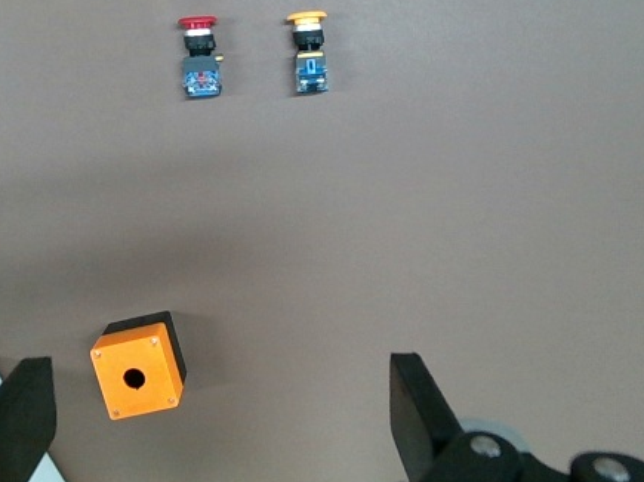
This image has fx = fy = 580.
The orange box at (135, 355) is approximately 8.4 cm in width.
